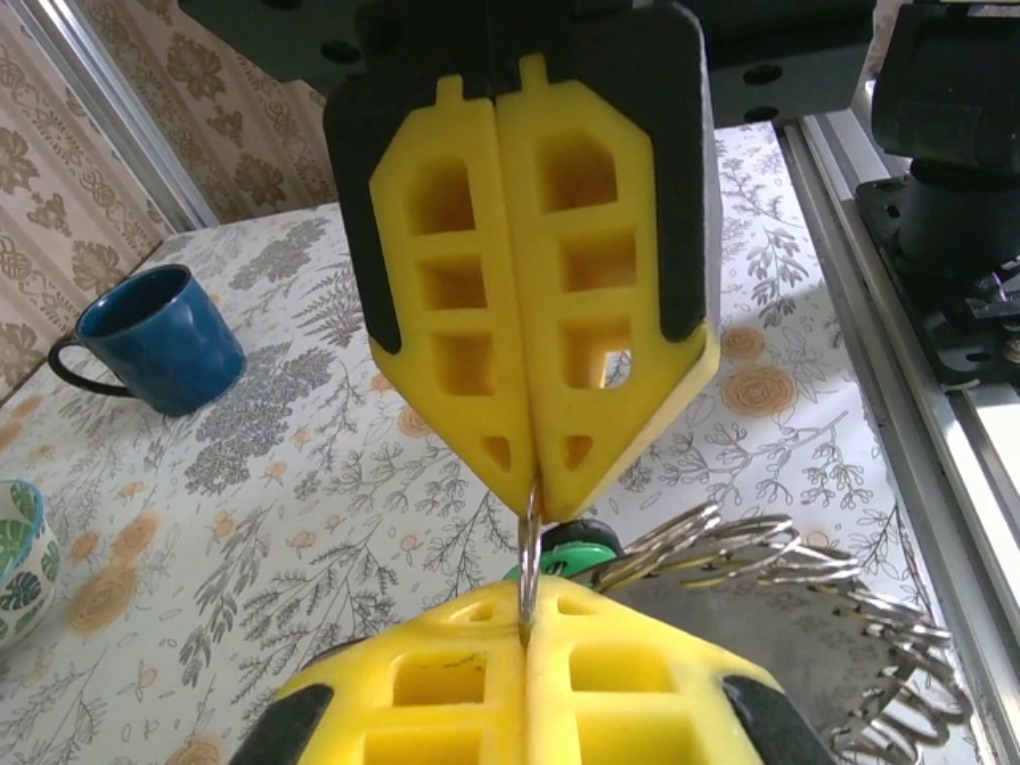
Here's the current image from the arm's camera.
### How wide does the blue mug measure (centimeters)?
About 11.7 centimetres across.

